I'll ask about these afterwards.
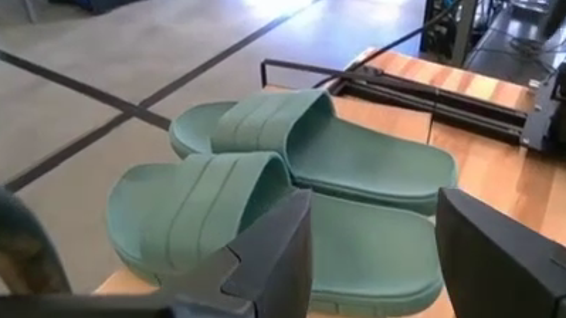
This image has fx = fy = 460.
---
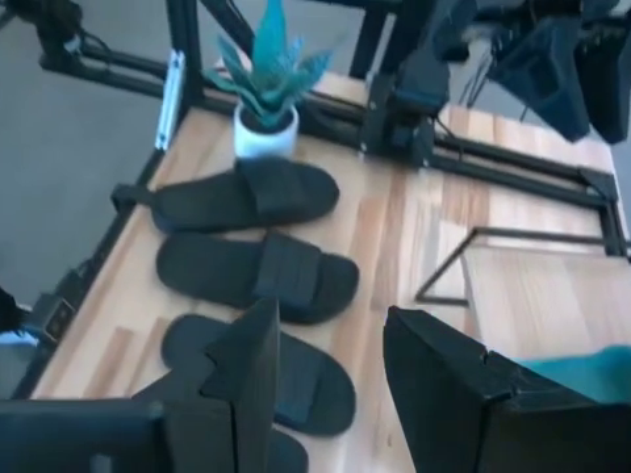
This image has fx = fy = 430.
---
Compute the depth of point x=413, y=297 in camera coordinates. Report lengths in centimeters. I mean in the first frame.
~29 centimetres
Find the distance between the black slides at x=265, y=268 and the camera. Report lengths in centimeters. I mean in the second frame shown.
~52 centimetres
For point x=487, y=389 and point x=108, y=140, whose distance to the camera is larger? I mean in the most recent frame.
point x=108, y=140
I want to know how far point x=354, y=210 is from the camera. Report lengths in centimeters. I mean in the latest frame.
~69 centimetres
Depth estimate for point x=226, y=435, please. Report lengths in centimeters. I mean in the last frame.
~5 centimetres
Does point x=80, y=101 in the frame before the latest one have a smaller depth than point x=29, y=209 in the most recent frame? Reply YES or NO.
NO
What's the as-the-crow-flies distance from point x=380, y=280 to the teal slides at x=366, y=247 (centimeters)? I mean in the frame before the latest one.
~3 centimetres
